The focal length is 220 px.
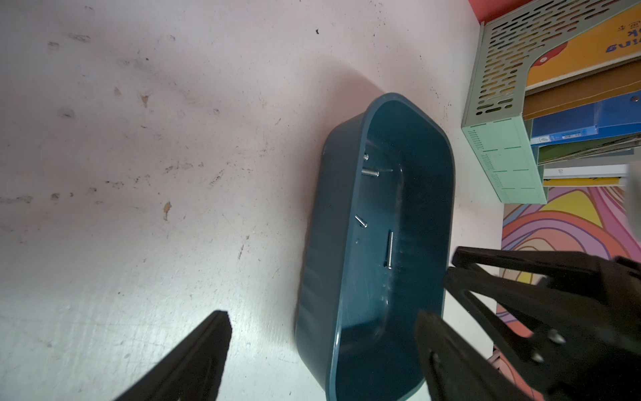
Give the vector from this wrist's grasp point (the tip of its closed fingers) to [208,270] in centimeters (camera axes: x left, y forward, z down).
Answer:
(7.9, 6.3, -0.2)

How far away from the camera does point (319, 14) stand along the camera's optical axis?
214mm

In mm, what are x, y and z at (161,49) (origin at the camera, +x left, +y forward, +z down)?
(98, 138, -85)

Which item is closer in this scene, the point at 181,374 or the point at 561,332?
the point at 181,374

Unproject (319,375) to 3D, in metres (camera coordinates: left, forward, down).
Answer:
(0.001, 0.160, 0.120)

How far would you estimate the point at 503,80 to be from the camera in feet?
1.331

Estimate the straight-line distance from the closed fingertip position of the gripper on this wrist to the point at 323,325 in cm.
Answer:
7.7

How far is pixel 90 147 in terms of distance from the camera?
120mm

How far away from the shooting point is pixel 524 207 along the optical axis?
0.632 m

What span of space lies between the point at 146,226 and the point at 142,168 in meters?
0.033

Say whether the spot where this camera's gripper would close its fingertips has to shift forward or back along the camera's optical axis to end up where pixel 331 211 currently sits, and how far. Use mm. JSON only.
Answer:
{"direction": "forward", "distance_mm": 87}

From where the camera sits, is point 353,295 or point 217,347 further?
point 353,295

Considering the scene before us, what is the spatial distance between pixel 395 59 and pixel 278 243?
0.870 ft

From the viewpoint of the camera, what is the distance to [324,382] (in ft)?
0.499

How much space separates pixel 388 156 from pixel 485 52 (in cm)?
38.3

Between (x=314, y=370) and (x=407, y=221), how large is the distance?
0.194 metres

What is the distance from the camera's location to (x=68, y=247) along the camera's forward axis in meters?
0.116

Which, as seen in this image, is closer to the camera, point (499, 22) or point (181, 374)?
point (181, 374)

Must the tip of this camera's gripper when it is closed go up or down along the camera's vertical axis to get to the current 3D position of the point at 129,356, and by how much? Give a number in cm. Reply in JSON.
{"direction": "down", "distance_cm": 3.8}

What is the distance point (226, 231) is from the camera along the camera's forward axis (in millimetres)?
165

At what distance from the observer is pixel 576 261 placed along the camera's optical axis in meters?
0.155

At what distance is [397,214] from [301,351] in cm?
18.9

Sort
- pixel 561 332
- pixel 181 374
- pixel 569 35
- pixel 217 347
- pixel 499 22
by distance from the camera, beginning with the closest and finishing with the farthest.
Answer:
pixel 181 374
pixel 217 347
pixel 561 332
pixel 569 35
pixel 499 22

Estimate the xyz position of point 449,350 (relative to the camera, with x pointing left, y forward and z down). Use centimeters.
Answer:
(-4.1, 7.1, 4.6)

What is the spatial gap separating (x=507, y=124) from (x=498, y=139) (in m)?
0.041

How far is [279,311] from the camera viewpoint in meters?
0.194

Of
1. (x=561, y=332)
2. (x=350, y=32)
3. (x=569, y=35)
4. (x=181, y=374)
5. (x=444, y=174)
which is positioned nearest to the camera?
(x=181, y=374)
